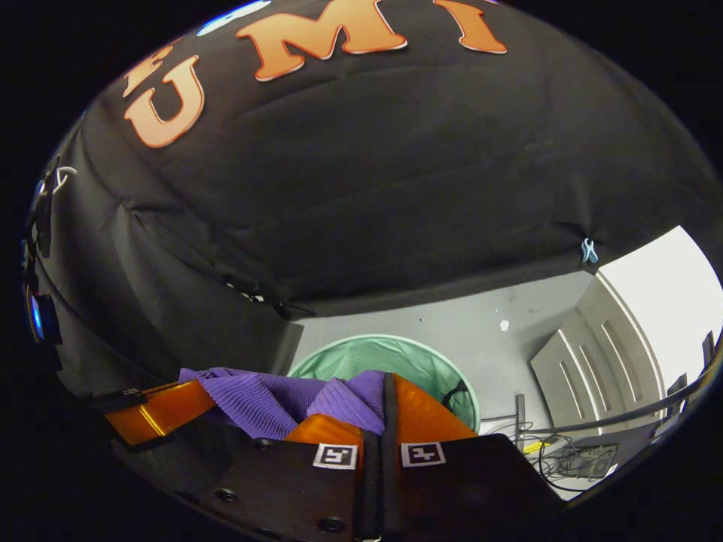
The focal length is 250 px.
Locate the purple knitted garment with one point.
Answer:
(267,395)

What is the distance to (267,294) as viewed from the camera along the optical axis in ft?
3.47

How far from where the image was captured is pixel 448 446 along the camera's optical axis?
5.7 centimetres

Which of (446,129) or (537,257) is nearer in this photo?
(446,129)

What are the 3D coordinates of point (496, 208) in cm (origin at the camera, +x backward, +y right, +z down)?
(-72.8, 47.0, -25.2)

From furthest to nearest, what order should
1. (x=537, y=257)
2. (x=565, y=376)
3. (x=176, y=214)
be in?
(x=537, y=257) > (x=176, y=214) > (x=565, y=376)

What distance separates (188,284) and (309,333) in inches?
27.02

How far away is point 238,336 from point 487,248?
112.6 cm

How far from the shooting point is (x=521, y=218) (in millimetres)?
758

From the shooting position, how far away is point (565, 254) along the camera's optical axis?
94.1cm

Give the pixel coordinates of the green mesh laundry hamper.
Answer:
(410, 357)

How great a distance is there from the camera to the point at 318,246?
851mm

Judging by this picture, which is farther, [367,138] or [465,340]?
[465,340]

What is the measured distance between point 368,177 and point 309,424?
666 millimetres

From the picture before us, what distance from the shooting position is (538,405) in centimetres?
62.3

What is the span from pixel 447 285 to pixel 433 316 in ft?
0.62

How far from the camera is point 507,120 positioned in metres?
0.46

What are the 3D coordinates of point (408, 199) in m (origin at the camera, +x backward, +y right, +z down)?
(-0.700, 0.142, -0.251)

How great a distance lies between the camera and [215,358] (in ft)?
2.76
